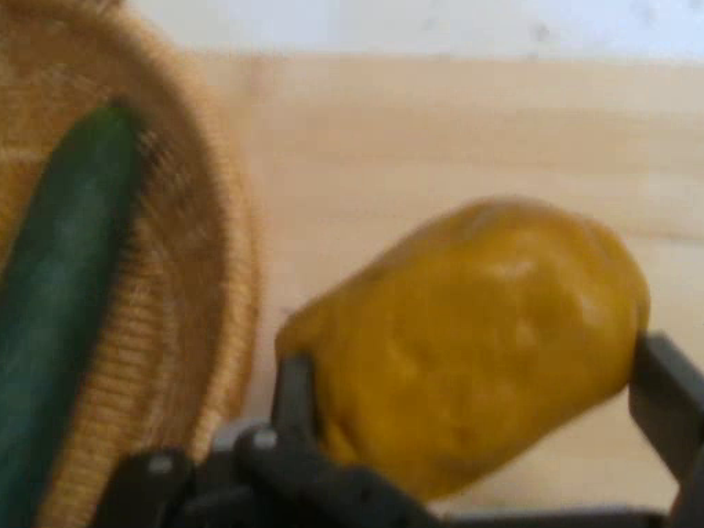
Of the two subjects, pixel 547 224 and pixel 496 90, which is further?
pixel 496 90

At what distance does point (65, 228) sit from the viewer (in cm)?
27.9

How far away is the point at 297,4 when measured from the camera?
34.4 centimetres

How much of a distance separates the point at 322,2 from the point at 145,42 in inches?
3.61

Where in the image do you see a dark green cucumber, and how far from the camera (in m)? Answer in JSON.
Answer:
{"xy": [29, 350], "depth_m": 0.258}

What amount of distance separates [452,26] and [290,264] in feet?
0.38

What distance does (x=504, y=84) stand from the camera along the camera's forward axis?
0.32 metres

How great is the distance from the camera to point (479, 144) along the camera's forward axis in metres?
0.32

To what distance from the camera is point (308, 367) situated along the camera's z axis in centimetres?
16.8

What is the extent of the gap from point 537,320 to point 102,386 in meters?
0.18

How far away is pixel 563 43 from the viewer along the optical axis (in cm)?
32.5

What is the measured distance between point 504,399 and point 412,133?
176 millimetres

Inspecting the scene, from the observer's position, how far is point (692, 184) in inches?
11.90

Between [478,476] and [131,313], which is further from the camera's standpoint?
[131,313]

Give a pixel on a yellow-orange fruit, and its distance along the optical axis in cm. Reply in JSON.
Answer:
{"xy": [470, 338], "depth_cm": 16.0}

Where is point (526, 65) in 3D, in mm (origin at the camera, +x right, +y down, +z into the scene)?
(67, -77, 323)

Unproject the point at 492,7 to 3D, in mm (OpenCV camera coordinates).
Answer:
(56, -103, 334)

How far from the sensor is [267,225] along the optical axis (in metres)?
0.31

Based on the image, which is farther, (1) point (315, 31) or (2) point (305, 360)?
(1) point (315, 31)
